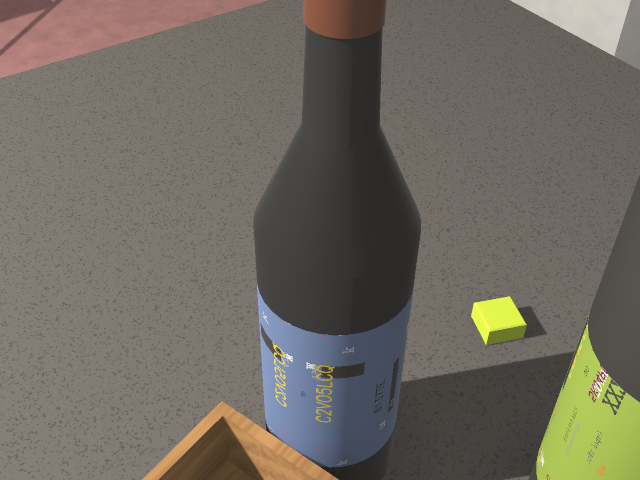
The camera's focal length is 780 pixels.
Prompt: which is deeper the block @ (498, 320) or the bottle @ (337, 256)
a: the block b: the bottle
Response: a

Prompt: From where this photo was taken, how far away is pixel (277, 345)?
a: 0.375 m b: 0.734 m
Response: a

Prompt: please estimate depth for pixel (247, 294)
a: 0.575 m b: 1.179 m
Response: a

Prompt: Would you say pixel (246, 461) or pixel (17, 164) is farther from the camera?
a: pixel (17, 164) b: pixel (246, 461)
Response: a

Prompt: Out of pixel (28, 53) and pixel (259, 308), which one is the farther away?
a: pixel (259, 308) b: pixel (28, 53)
Response: b

Prompt: Determine whether pixel (455, 417) is located at a distance greater than 0.4 m from the camera.
a: Yes b: No
Response: a

